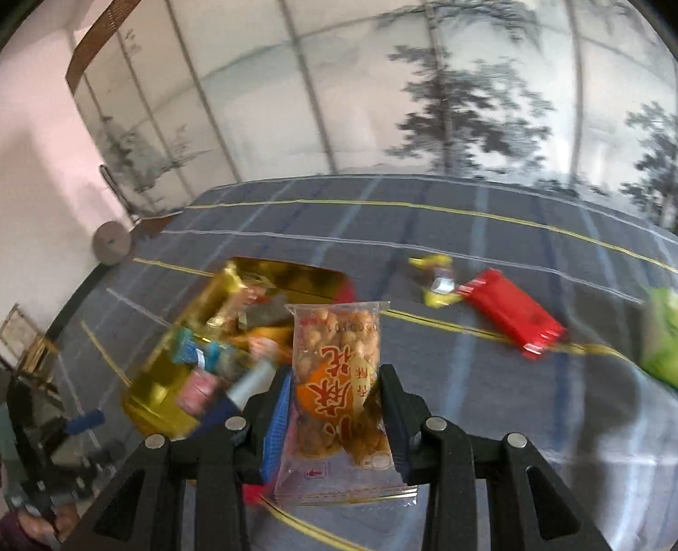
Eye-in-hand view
how far is the spot at (475, 392) from the gold-lined tin at (160, 383) in real life
(Unit: cm) Digits only. 32.8
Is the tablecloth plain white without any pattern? No, it is not.
How much distance separates the camera from the spot at (475, 392) in cm? Digits only. 19.9
Could you work out the distance between the yellow sweet at (436, 279) and the red bar at (511, 320) in cm? Digits only. 9.0
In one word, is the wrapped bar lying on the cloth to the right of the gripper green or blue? Red.
How far is the spot at pixel (226, 353) from the spot at pixel (125, 242) in cm? Digits only. 300.0
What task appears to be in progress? The gripper appears to be moving a clear snack packet near a gold container of wrapped items.
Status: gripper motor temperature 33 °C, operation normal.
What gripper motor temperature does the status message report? It reports 33 °C.
